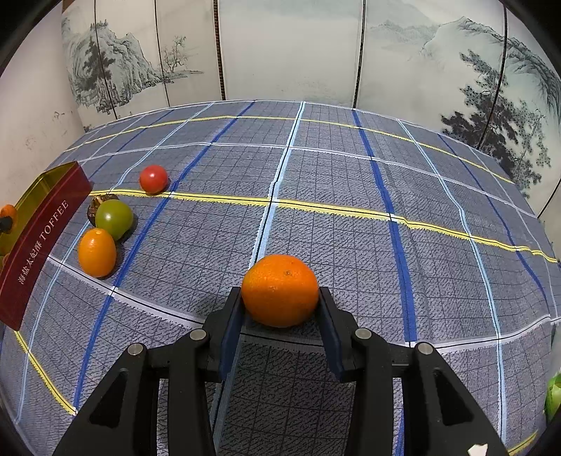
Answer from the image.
So how far away from us is the point at column 292, row 313 in this picture? Measure in inches. Number only.
Answer: 4
Compute the depth of the point at column 122, row 147 in camera coordinates. Measure in inches. Number only.
Answer: 12
I want to know how far the point at column 269, row 97 is from the camera. Measure in inches. Number only.
Answer: 27
